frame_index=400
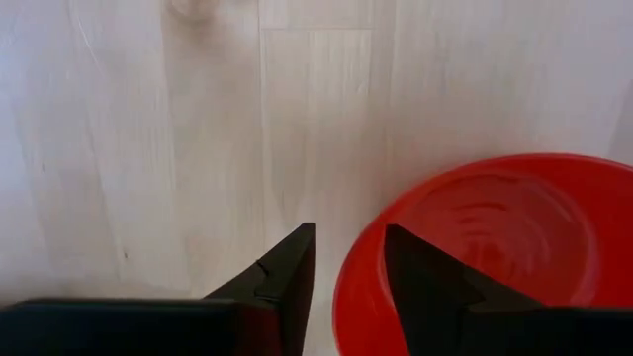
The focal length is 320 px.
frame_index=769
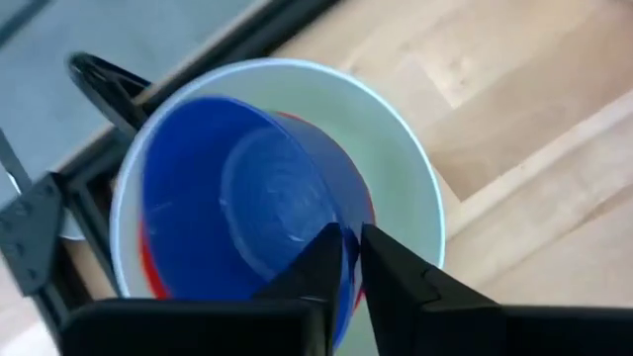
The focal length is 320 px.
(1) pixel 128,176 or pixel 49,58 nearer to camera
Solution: pixel 128,176
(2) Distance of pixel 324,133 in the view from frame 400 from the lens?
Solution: Roughly 144 millimeters from the viewpoint.
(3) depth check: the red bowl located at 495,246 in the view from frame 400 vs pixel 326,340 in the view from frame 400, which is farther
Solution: Pixel 326,340 in the view from frame 400 is further.
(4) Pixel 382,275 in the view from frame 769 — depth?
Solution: It's 78 millimeters away.
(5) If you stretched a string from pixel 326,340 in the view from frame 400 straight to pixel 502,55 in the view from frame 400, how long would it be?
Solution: About 159 millimeters apart.
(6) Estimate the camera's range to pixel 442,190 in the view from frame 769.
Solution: Depth: 191 millimeters.
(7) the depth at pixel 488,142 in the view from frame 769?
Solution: Approximately 187 millimeters.
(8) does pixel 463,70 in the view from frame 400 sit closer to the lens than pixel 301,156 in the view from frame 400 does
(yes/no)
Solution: yes
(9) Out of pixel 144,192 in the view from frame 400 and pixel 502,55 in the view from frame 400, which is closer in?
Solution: Pixel 502,55 in the view from frame 400, it seems.
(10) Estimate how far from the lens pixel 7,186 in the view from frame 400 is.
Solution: Roughly 182 millimeters.
